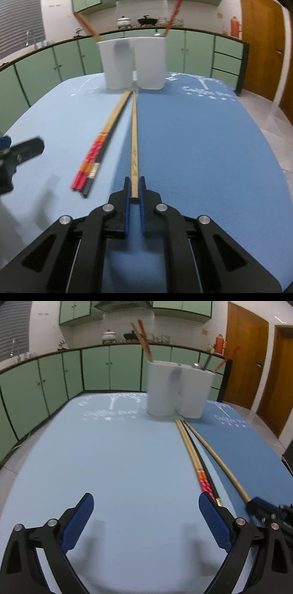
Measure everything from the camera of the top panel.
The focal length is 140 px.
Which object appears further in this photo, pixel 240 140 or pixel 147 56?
pixel 147 56

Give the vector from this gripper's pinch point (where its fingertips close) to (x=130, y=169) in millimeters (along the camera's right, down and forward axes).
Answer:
(-6, -12, 18)

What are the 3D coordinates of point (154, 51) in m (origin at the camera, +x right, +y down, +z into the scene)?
(0.021, -0.192, 0.232)

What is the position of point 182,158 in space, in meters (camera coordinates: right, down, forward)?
(0.042, 0.014, 0.158)

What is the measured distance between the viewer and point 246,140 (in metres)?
0.179

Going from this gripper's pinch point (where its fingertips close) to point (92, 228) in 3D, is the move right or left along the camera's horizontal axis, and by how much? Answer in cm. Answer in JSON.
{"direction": "left", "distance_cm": 1.7}

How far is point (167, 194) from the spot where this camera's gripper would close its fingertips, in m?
0.032

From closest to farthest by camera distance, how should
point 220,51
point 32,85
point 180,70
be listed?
point 32,85, point 220,51, point 180,70

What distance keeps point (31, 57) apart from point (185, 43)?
1755 mm

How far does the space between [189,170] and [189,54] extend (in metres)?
1.803

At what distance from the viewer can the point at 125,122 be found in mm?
208

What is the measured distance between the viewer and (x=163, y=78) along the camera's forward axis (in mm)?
284

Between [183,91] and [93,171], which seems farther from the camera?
[183,91]

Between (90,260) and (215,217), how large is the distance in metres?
0.112

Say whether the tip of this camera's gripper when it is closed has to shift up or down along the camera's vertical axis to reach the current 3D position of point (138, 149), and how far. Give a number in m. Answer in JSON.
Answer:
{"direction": "up", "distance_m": 0.033}

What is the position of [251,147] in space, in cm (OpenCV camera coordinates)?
(16.3, 0.2, 16.8)

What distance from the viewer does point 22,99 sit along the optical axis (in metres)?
0.902

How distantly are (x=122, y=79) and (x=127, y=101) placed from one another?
0.078 metres

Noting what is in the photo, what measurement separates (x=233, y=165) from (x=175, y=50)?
1.810 m

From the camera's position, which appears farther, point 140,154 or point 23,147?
point 140,154

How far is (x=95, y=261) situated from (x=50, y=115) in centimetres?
29.7

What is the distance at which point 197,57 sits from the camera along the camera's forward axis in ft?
4.553

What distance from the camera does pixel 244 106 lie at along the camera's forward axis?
1324 mm

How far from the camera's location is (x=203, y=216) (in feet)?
0.231

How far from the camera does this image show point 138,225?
0.346ft

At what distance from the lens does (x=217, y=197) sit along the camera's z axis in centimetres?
12.0

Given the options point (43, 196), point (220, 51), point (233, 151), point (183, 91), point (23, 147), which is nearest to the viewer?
point (23, 147)
